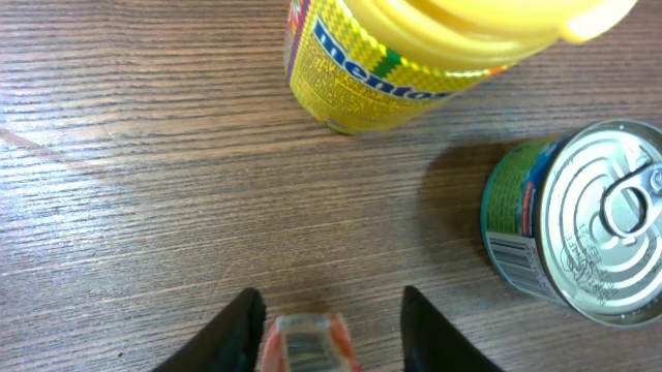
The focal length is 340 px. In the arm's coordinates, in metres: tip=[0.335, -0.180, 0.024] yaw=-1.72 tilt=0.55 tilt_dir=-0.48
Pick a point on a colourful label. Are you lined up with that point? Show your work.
Colourful label: at (364, 88)
Where the gripper would land: (309, 278)
Offset right in the picture ≈ 0.006 m
Offset up in the picture ≈ 0.057 m
Picture right, in the arm's axes = (cos(yaw), sin(yaw)) = (cos(-1.72), sin(-1.72)) = (-0.149, -0.989)
Picture up, in the arm's axes = (-sin(yaw), cos(yaw)) = (0.989, -0.149)
Move = offset right * picture right + offset up * picture up = 0.006 * (-0.149, -0.989) + 0.057 * (0.989, -0.149) = (0.055, -0.014) m
Goal = tip + move = (0.335, -0.180) + (0.055, -0.014) = (0.390, -0.194) m
Distance to move = sqrt(0.055^2 + (-0.014)^2) = 0.057 m
Lined up (within 0.02 m)? 0.057 >= 0.02, so no
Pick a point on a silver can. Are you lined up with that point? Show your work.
Silver can: at (571, 220)
Where the gripper would land: (309, 278)
Offset right in the picture ≈ 0.091 m
Offset up in the picture ≈ 0.025 m
Picture right, in the arm's axes = (cos(yaw), sin(yaw)) = (cos(-1.72), sin(-1.72)) = (-0.149, -0.989)
Picture up, in the arm's axes = (-sin(yaw), cos(yaw)) = (0.989, -0.149)
Move = offset right * picture right + offset up * picture up = 0.091 * (-0.149, -0.989) + 0.025 * (0.989, -0.149) = (0.011, -0.094) m
Goal = tip + move = (0.335, -0.180) + (0.011, -0.094) = (0.346, -0.274) m
Distance to move = sqrt(0.011^2 + (-0.094)^2) = 0.095 m
Lined up (within 0.02 m)? 0.095 >= 0.02, so no
